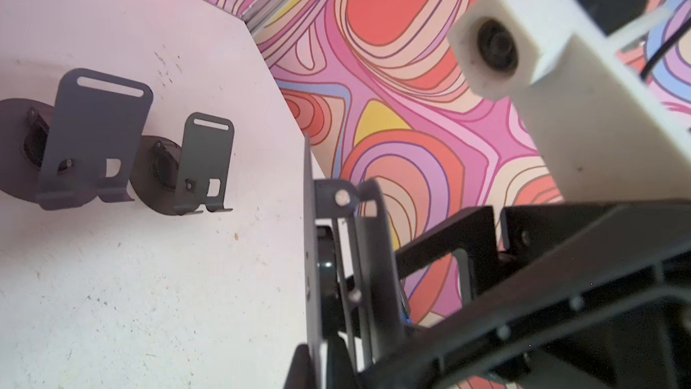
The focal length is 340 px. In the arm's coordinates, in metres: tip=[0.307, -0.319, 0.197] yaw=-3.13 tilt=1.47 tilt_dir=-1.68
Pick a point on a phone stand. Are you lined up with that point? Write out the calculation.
Phone stand: pixel (311, 241)
Where the gripper would land, going straight down: (307, 364)
Gap right in the image ~ -0.014 m
Gap up in the image ~ 0.025 m
Image right, in the arm's axes = (cos(yaw), sin(yaw)) = (cos(-3.13), sin(-3.13)) = (-1.000, -0.012)
Image up, in the arm's axes = (-sin(yaw), cos(yaw)) = (0.012, -1.000)
Move = gap right * image right + gap up * image up = -0.014 * (-1.000, -0.012) + 0.025 * (0.012, -1.000) = (0.014, -0.025) m
Goal = tip + move = (0.307, -0.319) + (0.014, -0.025) = (0.321, -0.344) m
Distance to move = sqrt(0.014**2 + (-0.025)**2) = 0.029 m
Lined up (within 0.02 m)? 0.029 >= 0.02, so no
